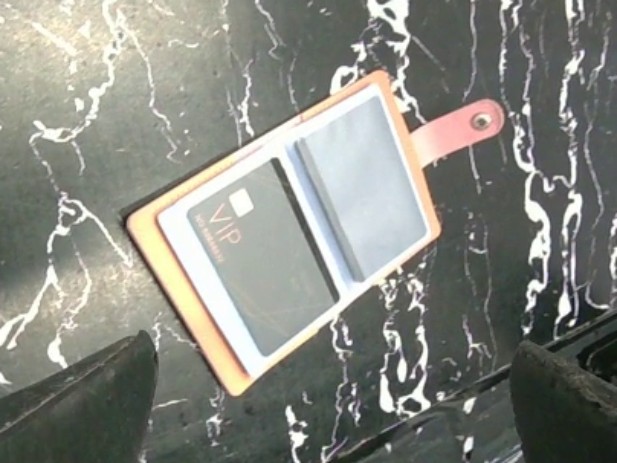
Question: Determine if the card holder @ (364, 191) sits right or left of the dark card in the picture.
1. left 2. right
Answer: 2

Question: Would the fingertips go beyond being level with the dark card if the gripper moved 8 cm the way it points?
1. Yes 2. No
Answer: 2

